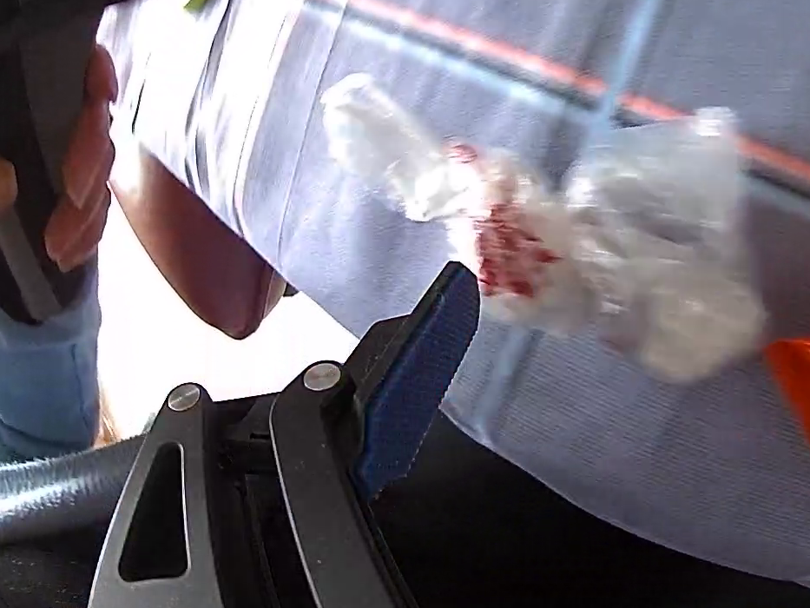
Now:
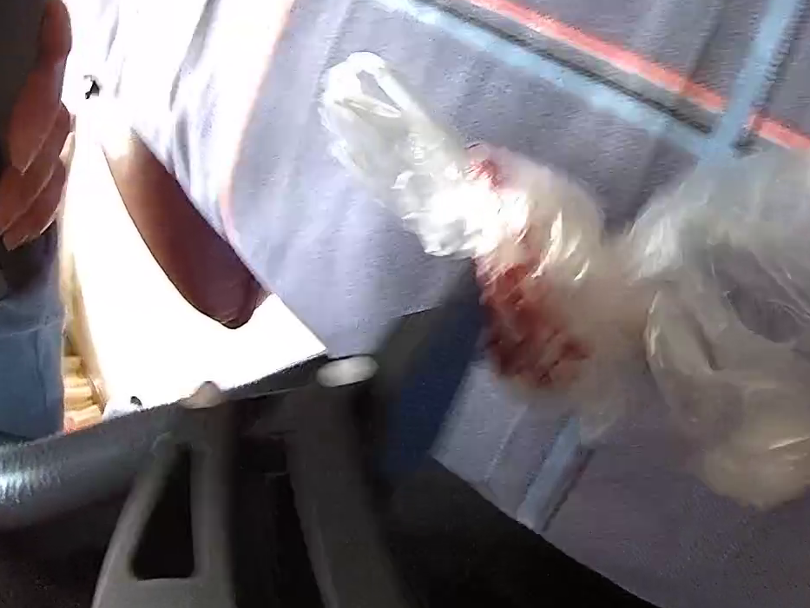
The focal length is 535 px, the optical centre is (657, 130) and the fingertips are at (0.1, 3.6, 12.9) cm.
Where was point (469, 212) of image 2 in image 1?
[452, 181]
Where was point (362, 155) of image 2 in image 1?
[356, 151]
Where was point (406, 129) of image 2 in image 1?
[397, 126]
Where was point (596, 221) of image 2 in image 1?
[545, 178]
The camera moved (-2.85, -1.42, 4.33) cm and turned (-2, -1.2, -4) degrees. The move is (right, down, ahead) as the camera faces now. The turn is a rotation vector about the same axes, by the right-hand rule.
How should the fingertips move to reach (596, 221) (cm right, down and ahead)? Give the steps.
In image 1: (545, 178)
Lens distortion: small
Corrected for the turn = (545, 178) rotated by (2, 1.2, 4) degrees = (554, 152)
Disparity in y = 152 − 221 = -69 px
Pixels from centre = 152 − 130 = 22 px
Depth = (focal length × move down − pixels from centre × move ahead) / disparity = (535 × (-1.42) − 22 × 4.33) / (-69) = (-759.7 − 95.26) / (-69) = -854.96 / (-69) = 12.4 cm
Right of the camera = (x − centre x) × depth / focal length = (596 − 657) × 12.4 / 535 = -1.4 cm
Down from the camera = (y − centre y) × depth / focal length = (221 − 130) × 12.4 / 535 = 2.1 cm
From the fingertips = (right, down, depth) − fingertips = (-1.4, 2.1, 12.4) − (0.1, 3.6, 12.9) = (-1.5, -1.5, -0.5) cm
Would the fingertips close on that exact spot? maybe
